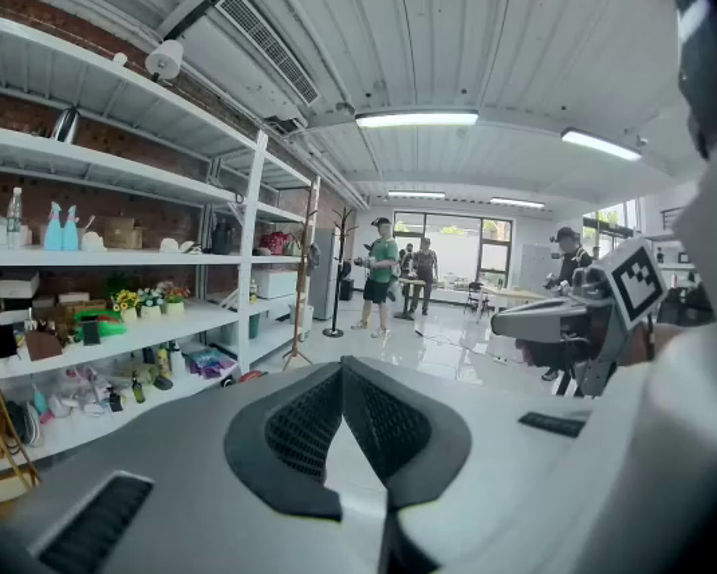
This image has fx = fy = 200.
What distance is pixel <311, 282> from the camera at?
3.12 meters.
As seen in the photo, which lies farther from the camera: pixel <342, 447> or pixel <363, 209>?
Pixel <363, 209>.
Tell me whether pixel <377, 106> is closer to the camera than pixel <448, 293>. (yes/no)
Yes.
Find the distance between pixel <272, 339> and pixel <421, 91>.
3.03 meters.
